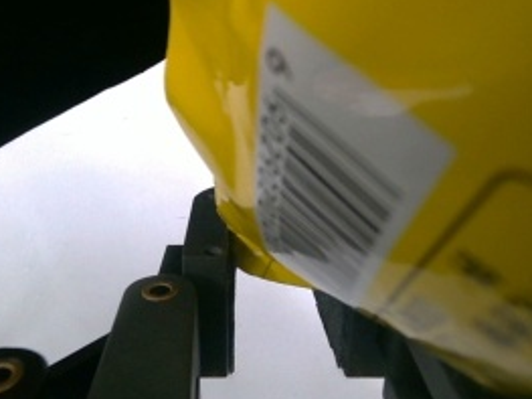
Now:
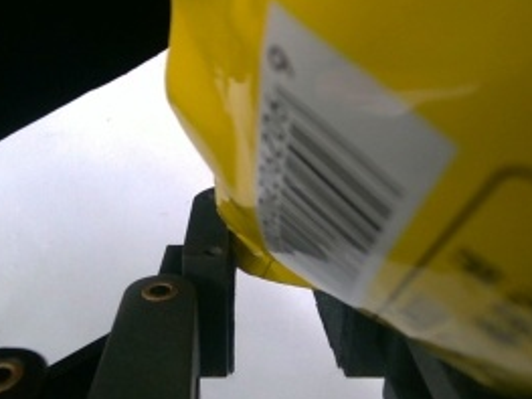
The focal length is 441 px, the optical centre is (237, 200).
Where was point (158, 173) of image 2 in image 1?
[168, 174]
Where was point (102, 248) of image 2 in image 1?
[111, 249]
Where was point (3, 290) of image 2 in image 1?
[12, 291]
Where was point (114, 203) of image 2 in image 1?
[123, 204]
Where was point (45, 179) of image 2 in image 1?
[55, 180]
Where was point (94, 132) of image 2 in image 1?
[103, 133]
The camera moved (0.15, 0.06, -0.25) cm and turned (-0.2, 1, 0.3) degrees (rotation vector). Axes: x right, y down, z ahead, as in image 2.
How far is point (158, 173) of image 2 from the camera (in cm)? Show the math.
Match in image 1: (168, 174)
Lens distortion: small
Without the rotation = (168, 174) rotated by (0.2, -1, -0.3) degrees = (160, 173)
Disparity in x = 160 − 158 = 2 px, too small to triangulate
Depth by eye ≈ 31.8 cm
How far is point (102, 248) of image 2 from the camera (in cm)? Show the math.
Match in image 1: (111, 249)
Lens distortion: small
Without the rotation = (111, 249) rotated by (0.2, -1, -0.3) degrees = (103, 248)
Disparity in x = 103 − 102 = 1 px, too small to triangulate
Depth by eye ≈ 28.4 cm
